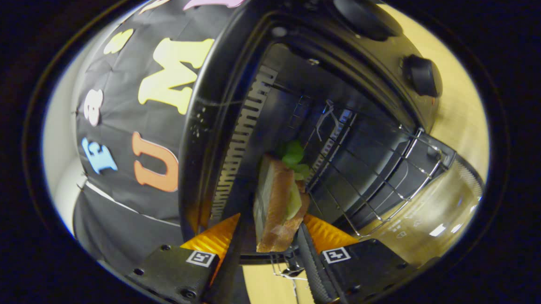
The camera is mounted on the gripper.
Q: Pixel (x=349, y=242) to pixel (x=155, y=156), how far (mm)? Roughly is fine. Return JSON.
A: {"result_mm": 765}
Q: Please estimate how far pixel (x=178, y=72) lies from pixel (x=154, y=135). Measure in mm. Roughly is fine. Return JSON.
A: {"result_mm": 327}
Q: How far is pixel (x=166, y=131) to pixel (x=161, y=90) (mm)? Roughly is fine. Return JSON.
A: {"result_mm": 204}
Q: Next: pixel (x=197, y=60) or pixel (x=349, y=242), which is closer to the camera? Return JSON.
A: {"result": "pixel (x=349, y=242)"}
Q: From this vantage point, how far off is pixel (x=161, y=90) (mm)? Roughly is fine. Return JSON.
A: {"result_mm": 458}
